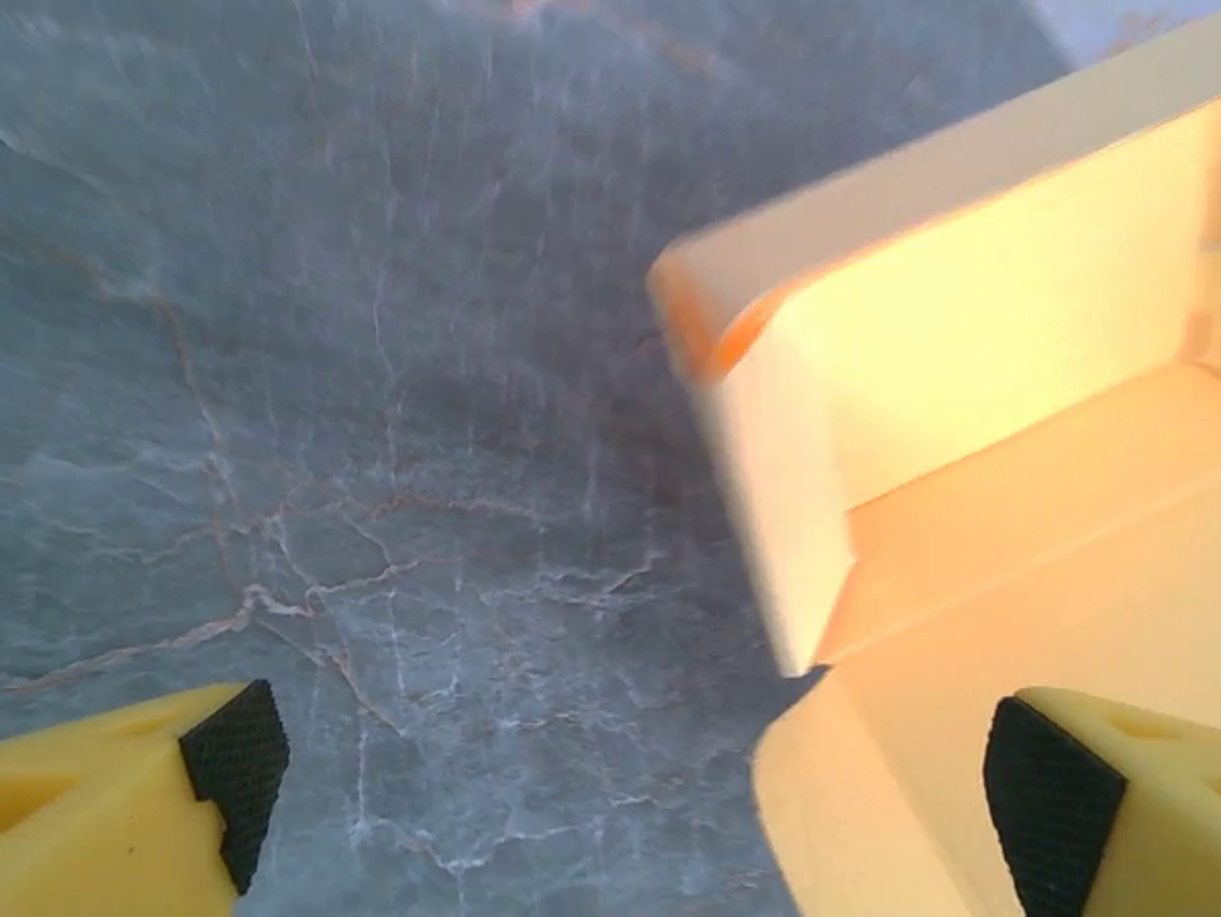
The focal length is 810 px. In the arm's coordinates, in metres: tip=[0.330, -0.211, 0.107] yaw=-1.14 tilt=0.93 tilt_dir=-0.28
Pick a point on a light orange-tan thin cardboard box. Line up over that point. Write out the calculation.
Light orange-tan thin cardboard box: at (983, 364)
Where the gripper would land: (327, 670)
Offset right in the picture: about 0.136 m
Offset up in the picture: about 0.073 m
Picture right, in the arm's axes = (cos(yaw), sin(yaw)) = (cos(-1.14), sin(-1.14)) = (0.418, -0.909)
Picture up, in the arm's axes = (-sin(yaw), cos(yaw)) = (0.909, 0.418)
Move = offset right * picture right + offset up * picture up = 0.136 * (0.418, -0.909) + 0.073 * (0.909, 0.418) = (0.123, -0.093) m
Goal = tip + move = (0.330, -0.211) + (0.123, -0.093) = (0.453, -0.304) m
Distance to move = sqrt(0.123^2 + (-0.093)^2) = 0.154 m
Already lined up (within 0.02 m)? 0.154 >= 0.02, so no
